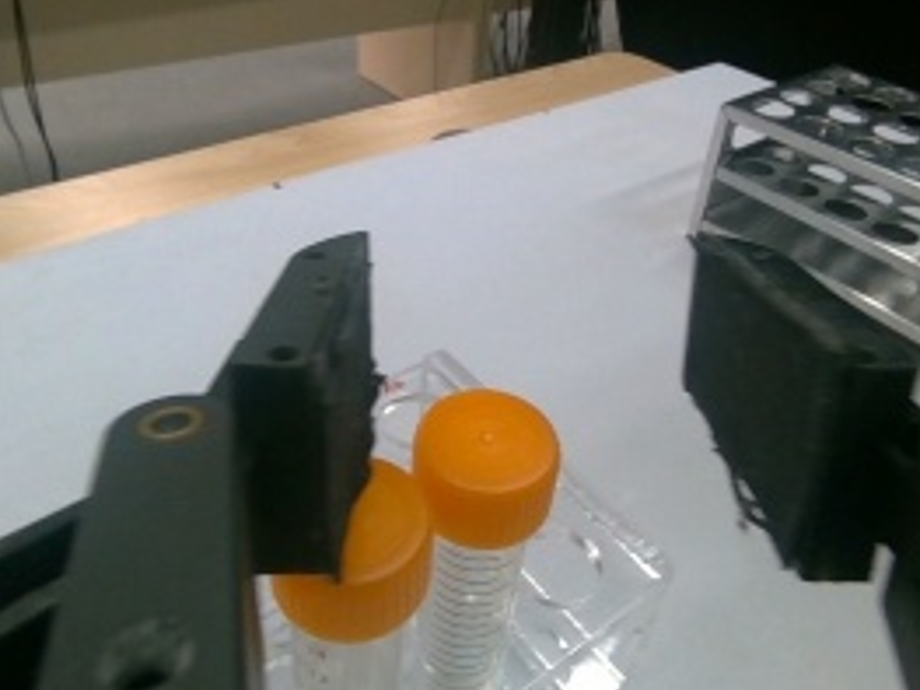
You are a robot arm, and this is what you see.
1. From this camera angle, which side of the orange cap seen at (487, 460) should you search to find the orange-capped tube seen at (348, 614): right or left?
1: left 2: right
1
2. In the camera image, is it false that the orange cap seen at (487, 460) isn't on the orange-capped tube's right?
1: no 2: yes
2
